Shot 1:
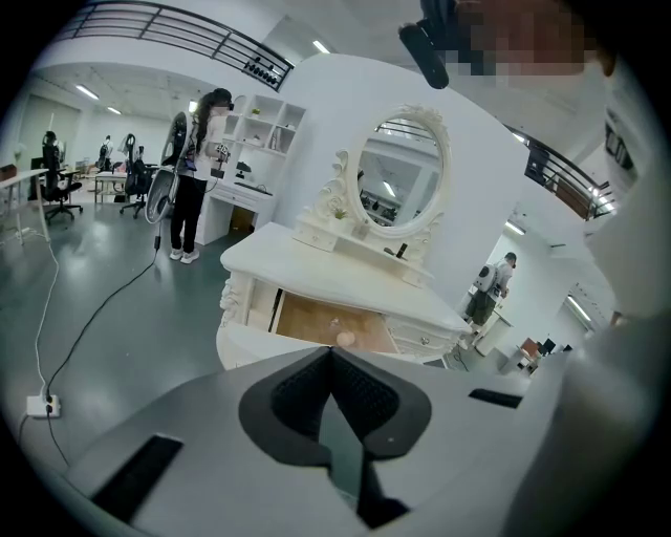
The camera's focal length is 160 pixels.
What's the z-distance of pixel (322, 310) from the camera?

52.1 cm

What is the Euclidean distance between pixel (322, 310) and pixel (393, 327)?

24.9 cm

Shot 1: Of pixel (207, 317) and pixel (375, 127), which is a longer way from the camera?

pixel (207, 317)

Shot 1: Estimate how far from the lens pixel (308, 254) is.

55.1 cm

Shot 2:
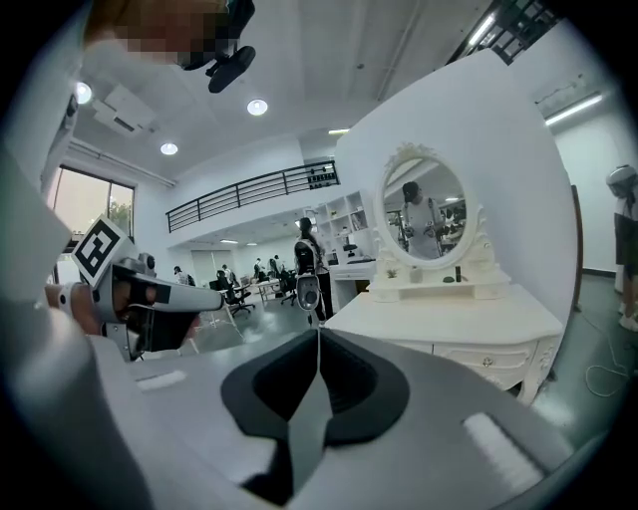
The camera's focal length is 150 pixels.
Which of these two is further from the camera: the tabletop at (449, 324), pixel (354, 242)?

pixel (354, 242)

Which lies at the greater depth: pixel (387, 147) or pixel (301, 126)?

pixel (301, 126)

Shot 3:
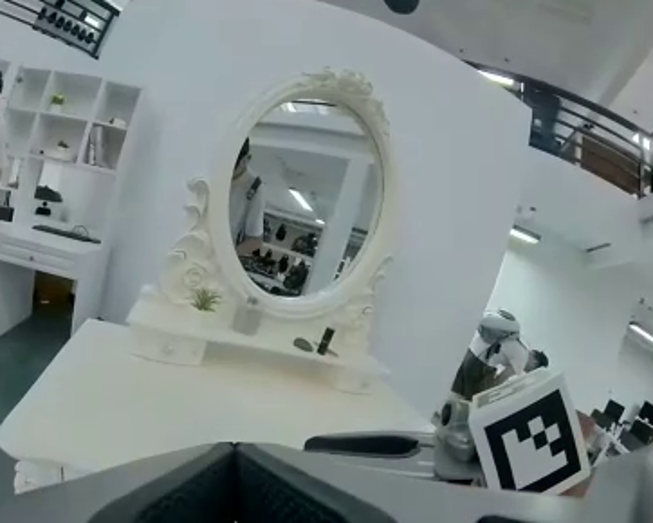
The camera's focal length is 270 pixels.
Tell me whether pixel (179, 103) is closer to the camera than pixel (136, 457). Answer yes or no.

no

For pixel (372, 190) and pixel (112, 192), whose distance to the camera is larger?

pixel (112, 192)

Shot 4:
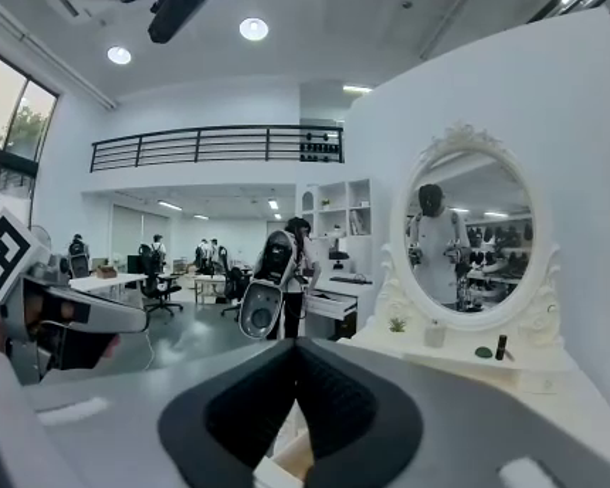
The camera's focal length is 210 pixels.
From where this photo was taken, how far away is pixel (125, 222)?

501.7 cm

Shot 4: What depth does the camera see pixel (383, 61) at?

396.7 cm

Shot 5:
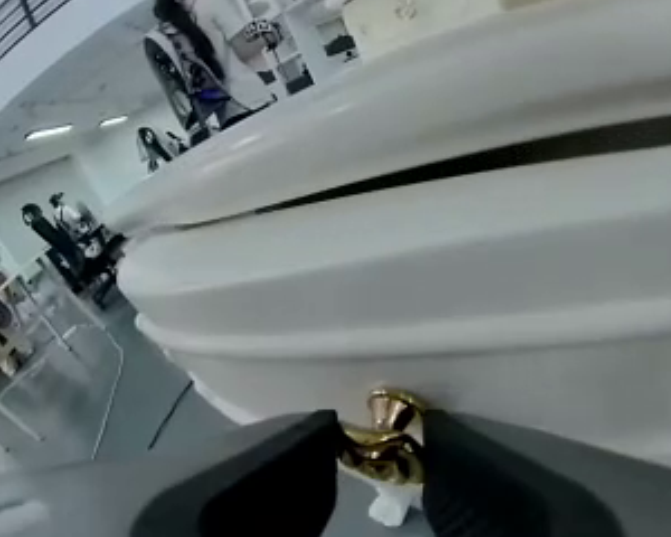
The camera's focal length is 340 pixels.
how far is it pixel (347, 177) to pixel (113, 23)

432.4 cm

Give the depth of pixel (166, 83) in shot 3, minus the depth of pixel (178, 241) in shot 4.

-369.3 cm

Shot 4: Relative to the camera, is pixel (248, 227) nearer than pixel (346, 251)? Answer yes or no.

no

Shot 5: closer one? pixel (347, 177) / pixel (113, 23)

pixel (347, 177)

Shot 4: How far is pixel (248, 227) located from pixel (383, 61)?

552.7 cm

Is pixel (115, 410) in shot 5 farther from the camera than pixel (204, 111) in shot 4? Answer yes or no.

no

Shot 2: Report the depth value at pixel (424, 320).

52.7 cm

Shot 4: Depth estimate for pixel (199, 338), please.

247.8 cm

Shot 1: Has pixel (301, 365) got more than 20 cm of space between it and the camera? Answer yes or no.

no

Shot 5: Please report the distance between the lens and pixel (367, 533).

59.7 cm

